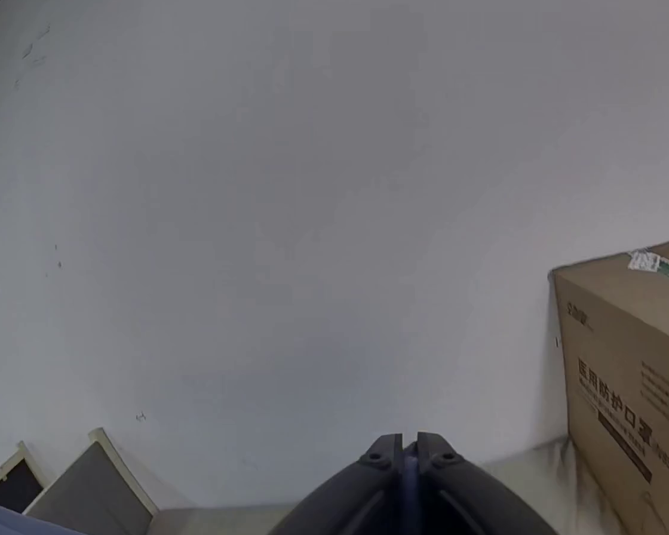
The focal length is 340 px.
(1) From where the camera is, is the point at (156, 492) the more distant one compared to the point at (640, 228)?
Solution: yes
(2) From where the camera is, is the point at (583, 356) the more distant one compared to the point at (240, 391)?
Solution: no
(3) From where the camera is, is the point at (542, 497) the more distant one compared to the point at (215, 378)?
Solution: no
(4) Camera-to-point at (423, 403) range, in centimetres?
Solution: That's 76.4 cm.
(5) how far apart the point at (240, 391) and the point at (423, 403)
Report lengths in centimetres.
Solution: Approximately 47.4 cm.
